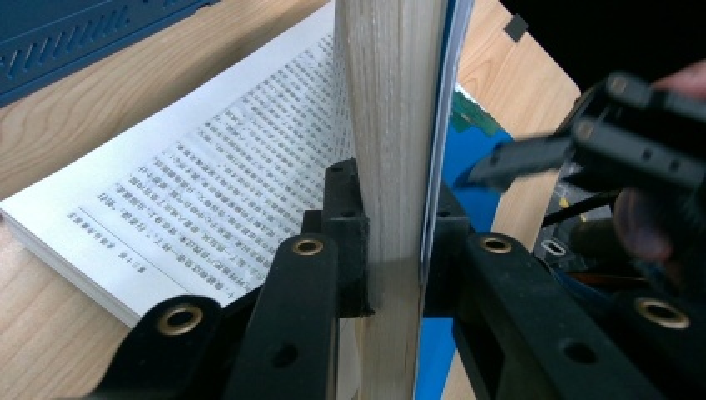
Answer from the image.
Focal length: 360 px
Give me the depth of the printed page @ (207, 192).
0.199 m.

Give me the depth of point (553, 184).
0.349 m.

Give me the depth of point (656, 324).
0.060 m.

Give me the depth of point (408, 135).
0.075 m.

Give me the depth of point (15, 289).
0.149 m.

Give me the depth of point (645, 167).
0.153 m.

